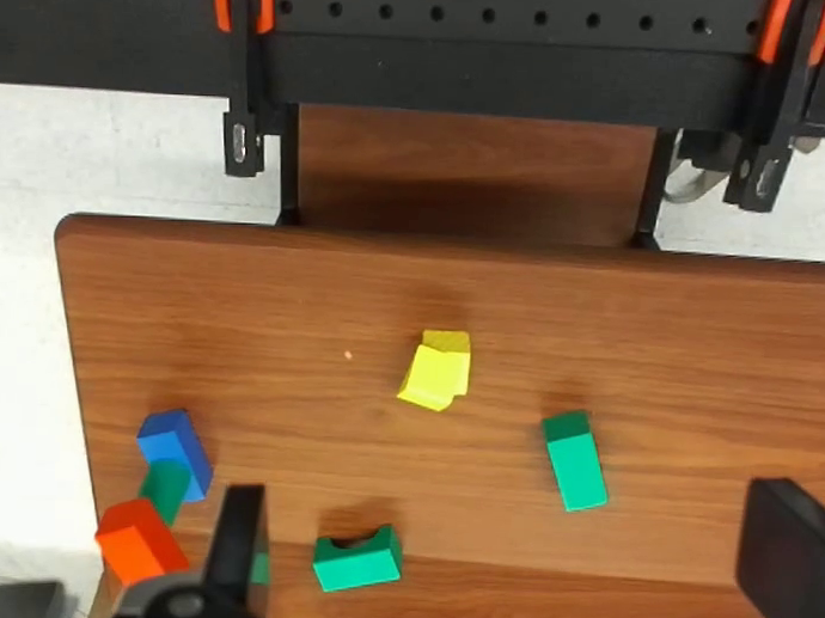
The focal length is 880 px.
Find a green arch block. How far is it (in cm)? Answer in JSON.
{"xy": [359, 560], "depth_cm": 63.4}
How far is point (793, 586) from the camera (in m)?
0.145
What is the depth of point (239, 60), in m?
0.447
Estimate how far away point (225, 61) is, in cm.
47.2
